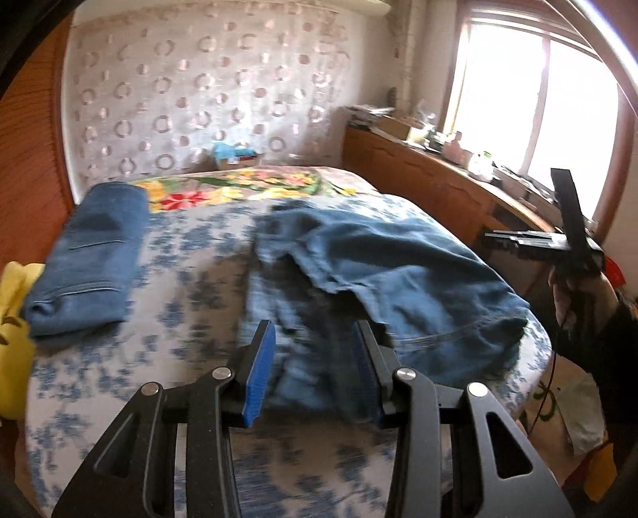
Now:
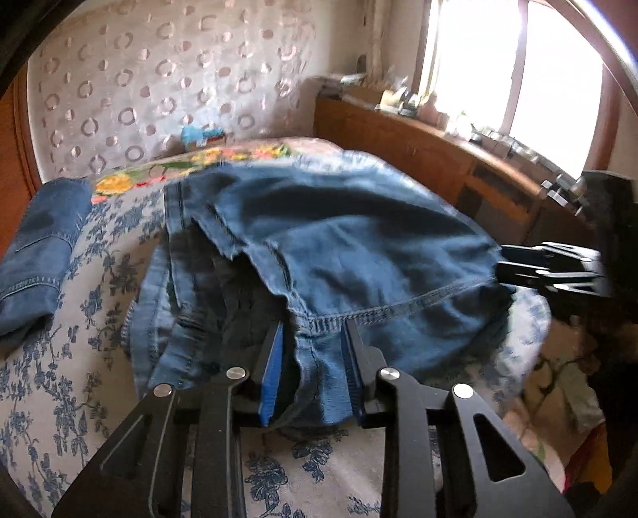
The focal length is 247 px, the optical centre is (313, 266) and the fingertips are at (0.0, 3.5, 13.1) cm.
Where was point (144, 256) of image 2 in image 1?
[223, 277]
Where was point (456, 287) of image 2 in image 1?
[484, 321]
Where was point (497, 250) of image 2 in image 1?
[515, 295]
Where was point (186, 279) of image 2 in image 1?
[287, 305]
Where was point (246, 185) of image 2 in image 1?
[330, 230]
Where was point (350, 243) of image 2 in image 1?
[415, 287]
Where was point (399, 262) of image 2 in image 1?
[445, 302]
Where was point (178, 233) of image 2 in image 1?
[272, 263]
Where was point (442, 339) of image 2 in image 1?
[472, 359]
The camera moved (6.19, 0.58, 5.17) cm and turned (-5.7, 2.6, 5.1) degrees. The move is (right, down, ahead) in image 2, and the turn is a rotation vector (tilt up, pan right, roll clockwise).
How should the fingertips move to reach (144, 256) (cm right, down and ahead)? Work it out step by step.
In image 1: (223, 277)
Lens distortion: too large to triangulate
Depth by eye: about 21.1 cm
Right of the camera: about -17.5 cm
Down from the camera: about -1.0 cm
From the fingertips = (right, down, depth) - fingertips = (-17.5, -1.0, 21.1) - (0.0, 3.5, 13.1) = (-17.5, -4.5, 8.0) cm
Would closing now pinch that exact spot? no
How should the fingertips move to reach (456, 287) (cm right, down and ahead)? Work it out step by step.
In image 1: (484, 321)
Lens distortion: too large to triangulate
Depth by eye: about 16.5 cm
Right of the camera: about 10.9 cm
Down from the camera: about 1.6 cm
From the fingertips = (right, down, depth) - fingertips = (10.9, 1.6, 16.5) - (0.0, 3.5, 13.1) = (10.9, -1.9, 3.4) cm
Would closing now pinch that exact spot? no
